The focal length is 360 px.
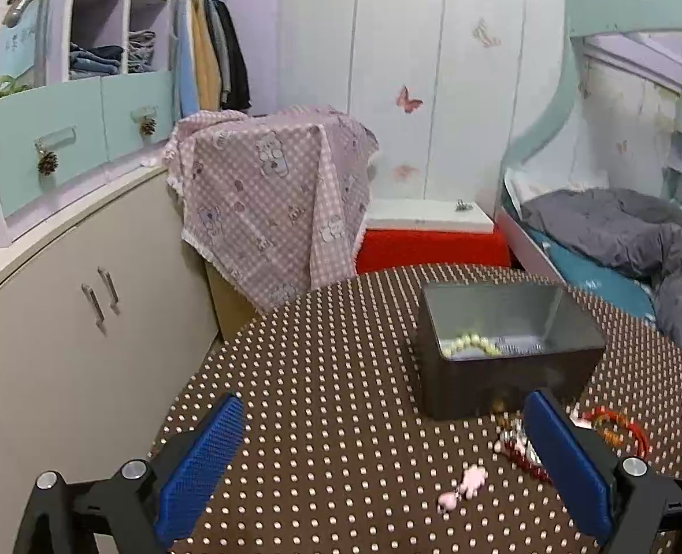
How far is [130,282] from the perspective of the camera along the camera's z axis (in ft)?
2.573

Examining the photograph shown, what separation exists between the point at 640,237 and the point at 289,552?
1334 mm

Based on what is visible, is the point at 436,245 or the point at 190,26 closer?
the point at 190,26

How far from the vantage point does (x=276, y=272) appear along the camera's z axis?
110.1 cm

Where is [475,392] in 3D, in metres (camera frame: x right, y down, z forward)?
(0.096, 0.083, 0.234)

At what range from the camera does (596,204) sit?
1244mm

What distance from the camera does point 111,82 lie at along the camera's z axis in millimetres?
696

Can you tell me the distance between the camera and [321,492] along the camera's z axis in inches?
7.99

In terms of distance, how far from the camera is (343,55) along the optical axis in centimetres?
141.1

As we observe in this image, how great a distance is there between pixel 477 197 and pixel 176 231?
140.4 centimetres

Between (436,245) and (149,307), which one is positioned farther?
(436,245)

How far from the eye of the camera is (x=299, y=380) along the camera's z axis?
0.296 metres

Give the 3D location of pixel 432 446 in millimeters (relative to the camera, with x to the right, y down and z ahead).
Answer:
(64, 122, 231)

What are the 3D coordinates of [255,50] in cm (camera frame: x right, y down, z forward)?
(-41.2, -101.1, 133.8)

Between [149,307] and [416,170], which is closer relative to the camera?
[149,307]

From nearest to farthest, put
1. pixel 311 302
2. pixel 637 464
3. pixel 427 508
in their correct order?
pixel 637 464, pixel 427 508, pixel 311 302

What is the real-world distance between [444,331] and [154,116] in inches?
42.09

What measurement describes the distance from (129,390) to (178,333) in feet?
0.974

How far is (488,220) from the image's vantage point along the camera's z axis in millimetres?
1465

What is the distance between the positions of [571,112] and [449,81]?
0.660 meters

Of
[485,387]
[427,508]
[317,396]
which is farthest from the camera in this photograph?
[317,396]

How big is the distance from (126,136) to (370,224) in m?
1.020

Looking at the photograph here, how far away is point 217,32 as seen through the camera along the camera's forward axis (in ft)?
3.606
